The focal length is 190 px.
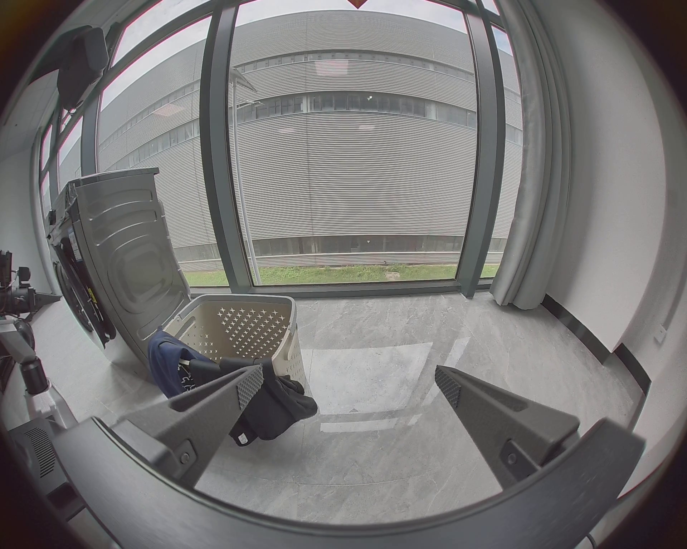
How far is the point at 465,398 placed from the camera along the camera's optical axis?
7.1cm

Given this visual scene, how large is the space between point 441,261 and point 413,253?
0.22 metres

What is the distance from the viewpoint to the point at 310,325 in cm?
93.3

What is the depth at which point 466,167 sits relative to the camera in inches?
34.77

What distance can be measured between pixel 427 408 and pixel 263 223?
1170mm

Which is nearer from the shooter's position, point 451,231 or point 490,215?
point 490,215

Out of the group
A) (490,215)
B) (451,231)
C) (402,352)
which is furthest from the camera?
(451,231)

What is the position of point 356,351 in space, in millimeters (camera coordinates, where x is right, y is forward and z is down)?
(57, 776, 337)

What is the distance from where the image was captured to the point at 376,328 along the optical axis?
0.90m

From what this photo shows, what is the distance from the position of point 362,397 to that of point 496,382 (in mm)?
549

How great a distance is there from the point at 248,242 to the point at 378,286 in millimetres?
853

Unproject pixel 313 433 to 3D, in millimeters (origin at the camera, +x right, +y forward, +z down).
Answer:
(-94, 466, 494)

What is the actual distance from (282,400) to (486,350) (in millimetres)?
886

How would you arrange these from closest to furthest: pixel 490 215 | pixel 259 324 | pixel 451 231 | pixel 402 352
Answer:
pixel 259 324 → pixel 402 352 → pixel 490 215 → pixel 451 231

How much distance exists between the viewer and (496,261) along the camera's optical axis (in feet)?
3.71

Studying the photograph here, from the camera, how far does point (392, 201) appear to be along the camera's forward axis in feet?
3.23

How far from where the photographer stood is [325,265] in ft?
3.76

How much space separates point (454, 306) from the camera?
1.02m

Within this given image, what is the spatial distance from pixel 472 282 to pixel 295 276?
113.6 centimetres

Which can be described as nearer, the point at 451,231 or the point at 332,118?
the point at 332,118

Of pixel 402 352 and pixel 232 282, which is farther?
pixel 232 282

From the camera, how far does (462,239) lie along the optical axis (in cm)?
109.6

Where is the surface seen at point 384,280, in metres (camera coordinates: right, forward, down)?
(0.269, 1.213, 0.038)
